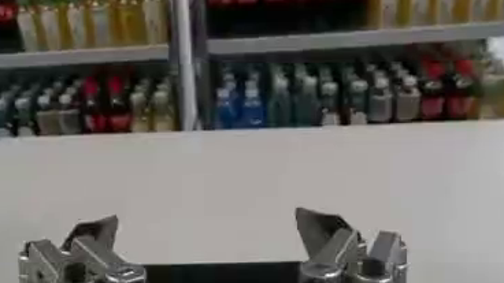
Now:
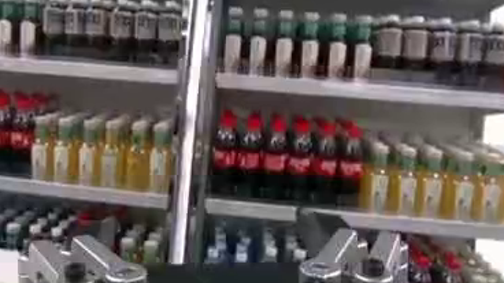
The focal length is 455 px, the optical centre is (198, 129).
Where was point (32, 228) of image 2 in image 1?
[41, 100]
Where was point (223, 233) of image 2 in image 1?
[231, 73]
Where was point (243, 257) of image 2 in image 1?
[253, 94]
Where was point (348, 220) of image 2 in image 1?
[358, 40]
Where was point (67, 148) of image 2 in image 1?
[54, 12]
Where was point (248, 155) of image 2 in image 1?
out of view
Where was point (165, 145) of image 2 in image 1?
out of view
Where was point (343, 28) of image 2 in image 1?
out of view
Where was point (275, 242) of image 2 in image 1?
[285, 73]
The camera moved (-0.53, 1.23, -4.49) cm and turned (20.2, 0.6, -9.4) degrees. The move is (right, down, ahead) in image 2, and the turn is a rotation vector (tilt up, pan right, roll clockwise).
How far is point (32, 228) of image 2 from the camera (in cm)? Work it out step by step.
In image 1: (41, 100)
Lens distortion: small
Without the rotation = (41, 100) rotated by (-20.2, -0.6, 9.4) degrees = (24, 236)
Parallax in x = 24 - 32 = -8 px, too small to triangulate
Estimated depth ≈ 136.4 cm
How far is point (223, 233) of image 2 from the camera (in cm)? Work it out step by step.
In image 1: (231, 73)
Lens distortion: small
Without the rotation = (231, 73) rotated by (-20.2, -0.6, 9.4) degrees = (222, 241)
Parallax in y = 241 - 233 = 8 px, too small to triangulate
Estimated depth ≈ 147.6 cm
